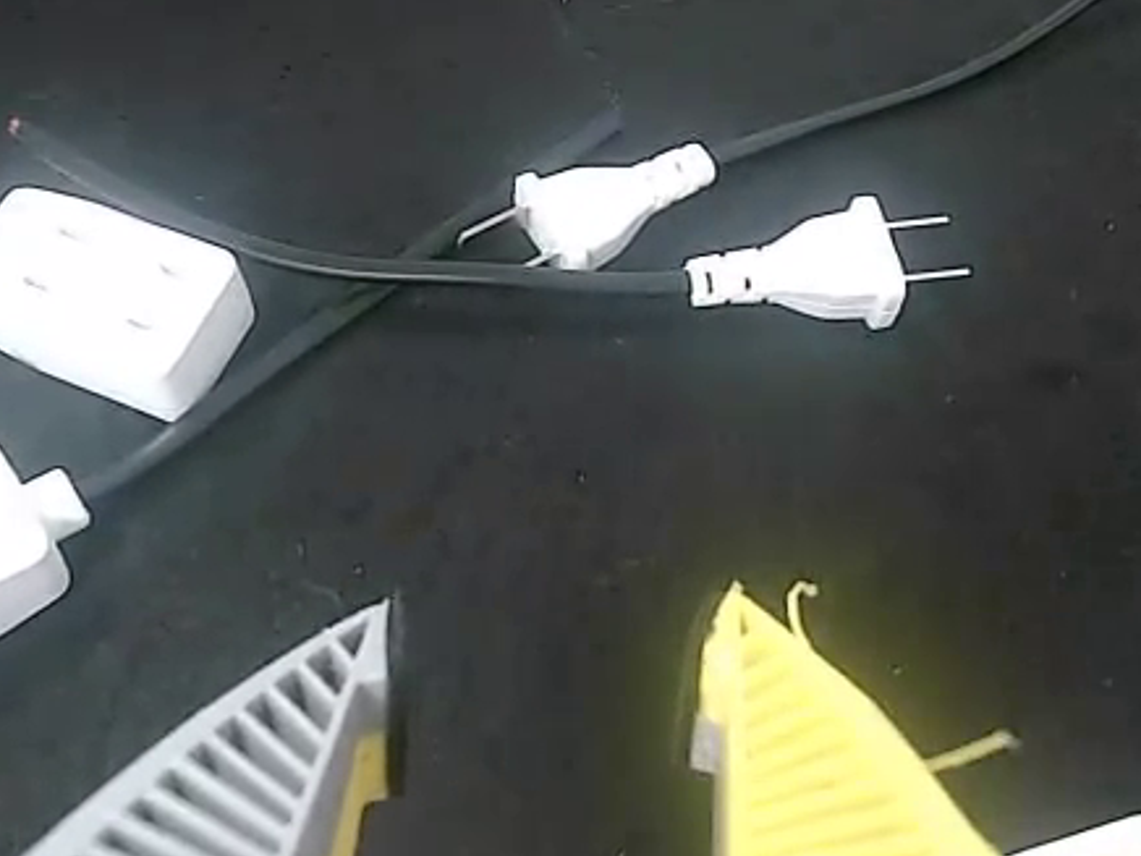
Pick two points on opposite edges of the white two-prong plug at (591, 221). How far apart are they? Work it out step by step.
Physical size ≈ 2.0 cm
Edges: (582, 169), (599, 264)
Apparent size = √((599 - 582)² + (264 - 169)²) = 97 px
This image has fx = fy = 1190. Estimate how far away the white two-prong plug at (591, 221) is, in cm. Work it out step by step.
Distance from the camera = focal length × physical size / apparent size = 1190 × 2.0 / 97 = 24.5 cm
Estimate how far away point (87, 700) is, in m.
0.197
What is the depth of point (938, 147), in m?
0.248
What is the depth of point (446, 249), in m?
0.234
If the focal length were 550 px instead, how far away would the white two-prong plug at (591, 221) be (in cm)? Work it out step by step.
Distance from the camera = focal length × physical size / apparent size = 550 × 2.0 / 97 = 11.3 cm
